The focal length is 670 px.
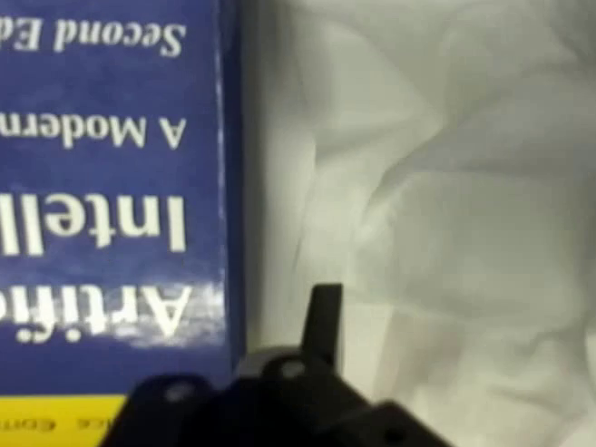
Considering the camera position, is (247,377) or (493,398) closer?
(247,377)

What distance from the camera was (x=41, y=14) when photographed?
16.6 cm

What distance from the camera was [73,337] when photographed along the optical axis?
0.631 ft

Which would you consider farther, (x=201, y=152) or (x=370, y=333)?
(x=370, y=333)

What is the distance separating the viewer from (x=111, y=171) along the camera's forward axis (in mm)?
179

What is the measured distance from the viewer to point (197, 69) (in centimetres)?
17.1

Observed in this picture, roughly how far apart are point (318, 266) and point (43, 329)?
0.084 meters

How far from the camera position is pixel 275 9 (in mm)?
201

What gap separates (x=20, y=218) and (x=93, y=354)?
4.2cm

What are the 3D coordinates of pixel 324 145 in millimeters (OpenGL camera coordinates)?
(9, 25, -212)

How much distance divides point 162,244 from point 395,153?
7.8cm

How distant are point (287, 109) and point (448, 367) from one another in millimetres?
103

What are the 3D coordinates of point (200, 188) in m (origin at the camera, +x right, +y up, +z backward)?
(-0.025, 0.009, -0.181)

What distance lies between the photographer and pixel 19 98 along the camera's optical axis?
0.172 meters

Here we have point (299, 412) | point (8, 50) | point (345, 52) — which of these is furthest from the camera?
point (345, 52)

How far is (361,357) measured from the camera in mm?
229

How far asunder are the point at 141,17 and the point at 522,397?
0.169 m

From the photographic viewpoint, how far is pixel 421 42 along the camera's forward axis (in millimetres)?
206

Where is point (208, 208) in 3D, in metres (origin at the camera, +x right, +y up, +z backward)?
(-0.024, 0.004, -0.183)

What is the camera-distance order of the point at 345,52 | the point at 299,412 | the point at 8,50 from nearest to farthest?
1. the point at 299,412
2. the point at 8,50
3. the point at 345,52

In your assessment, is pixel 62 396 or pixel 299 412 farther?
pixel 62 396

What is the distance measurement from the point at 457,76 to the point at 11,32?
0.125m

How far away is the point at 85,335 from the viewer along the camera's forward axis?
0.192m
